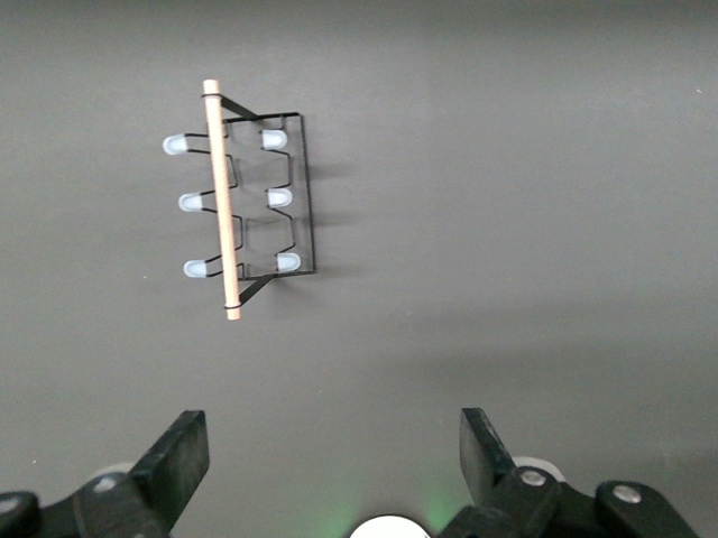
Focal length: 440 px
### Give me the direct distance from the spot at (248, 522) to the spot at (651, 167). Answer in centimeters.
83.7 cm.

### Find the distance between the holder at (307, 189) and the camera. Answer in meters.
0.624 m.

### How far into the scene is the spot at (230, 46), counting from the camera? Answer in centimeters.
59.2 cm.

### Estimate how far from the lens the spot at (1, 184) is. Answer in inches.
24.9 in.

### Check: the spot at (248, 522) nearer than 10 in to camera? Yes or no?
No.

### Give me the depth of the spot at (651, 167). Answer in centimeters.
60.7 cm.

